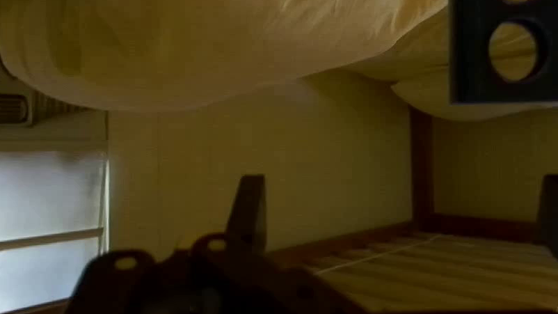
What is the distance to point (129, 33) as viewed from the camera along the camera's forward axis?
0.475 m

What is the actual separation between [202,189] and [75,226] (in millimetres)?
350

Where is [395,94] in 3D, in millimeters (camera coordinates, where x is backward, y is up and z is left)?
(-1975, 247, -459)

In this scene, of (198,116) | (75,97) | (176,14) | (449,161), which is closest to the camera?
(176,14)

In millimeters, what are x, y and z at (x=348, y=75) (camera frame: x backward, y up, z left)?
(-1839, 298, -253)

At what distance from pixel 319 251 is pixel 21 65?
126.5 centimetres

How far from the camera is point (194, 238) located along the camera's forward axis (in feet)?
4.709

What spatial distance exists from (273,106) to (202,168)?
320 mm

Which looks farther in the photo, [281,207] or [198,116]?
[281,207]

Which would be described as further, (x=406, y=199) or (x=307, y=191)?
(x=406, y=199)

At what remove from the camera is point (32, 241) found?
3.834 ft

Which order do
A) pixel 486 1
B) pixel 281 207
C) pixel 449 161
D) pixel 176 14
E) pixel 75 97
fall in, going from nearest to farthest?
pixel 486 1 → pixel 176 14 → pixel 75 97 → pixel 281 207 → pixel 449 161

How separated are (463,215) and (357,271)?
70.1cm

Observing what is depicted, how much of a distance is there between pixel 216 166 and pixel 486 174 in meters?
1.112

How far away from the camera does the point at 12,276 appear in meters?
1.148

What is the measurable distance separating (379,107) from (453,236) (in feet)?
1.853

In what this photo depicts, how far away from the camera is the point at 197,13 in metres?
0.454

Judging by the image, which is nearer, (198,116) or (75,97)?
(75,97)

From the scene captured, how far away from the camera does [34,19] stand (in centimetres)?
57.2

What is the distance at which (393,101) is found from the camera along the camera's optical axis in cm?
202.1

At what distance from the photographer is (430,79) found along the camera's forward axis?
1.772 meters

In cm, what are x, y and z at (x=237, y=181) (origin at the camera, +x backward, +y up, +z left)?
(-153.2, -7.1, 12.1)

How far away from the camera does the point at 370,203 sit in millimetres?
1937
